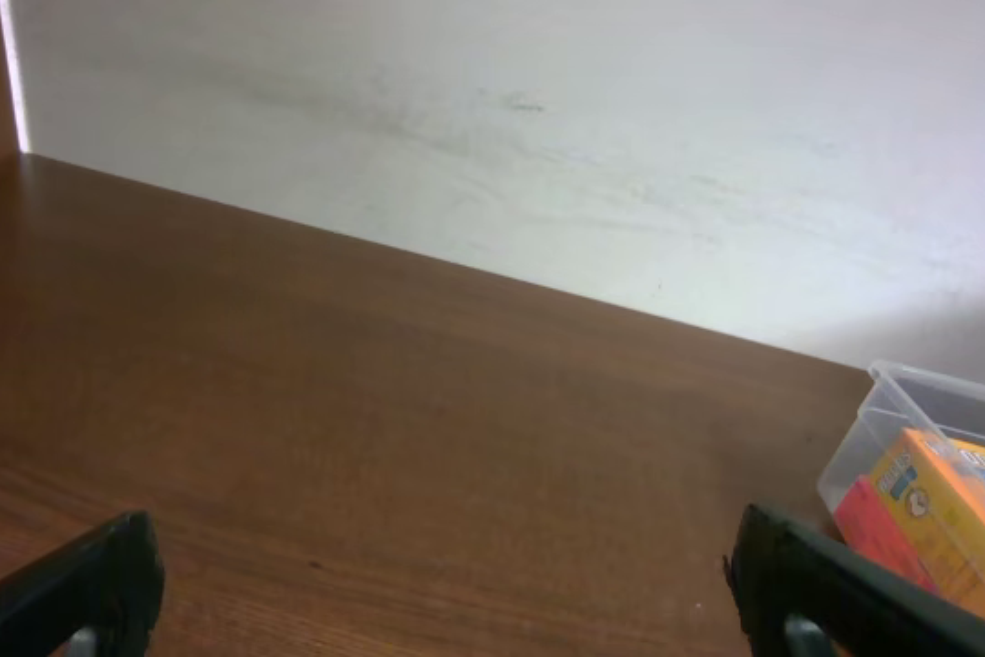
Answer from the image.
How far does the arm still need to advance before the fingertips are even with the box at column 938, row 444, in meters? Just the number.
0.196
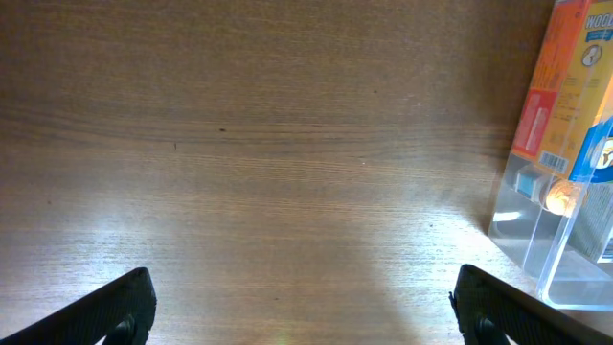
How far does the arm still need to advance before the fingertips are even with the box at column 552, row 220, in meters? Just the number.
0.166
